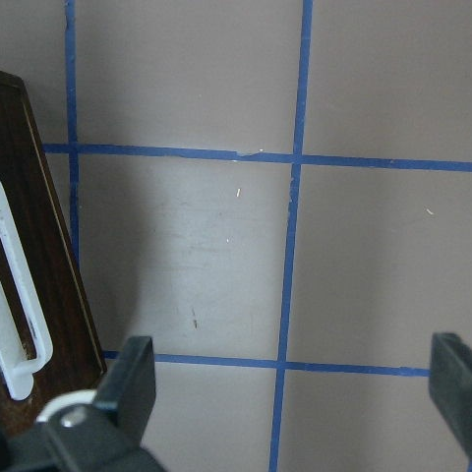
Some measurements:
The depth of the handle at pixel (17, 368) is 36 cm.
To aim the arm at the handle at pixel (17, 368), jog it 20 cm left and 11 cm down.
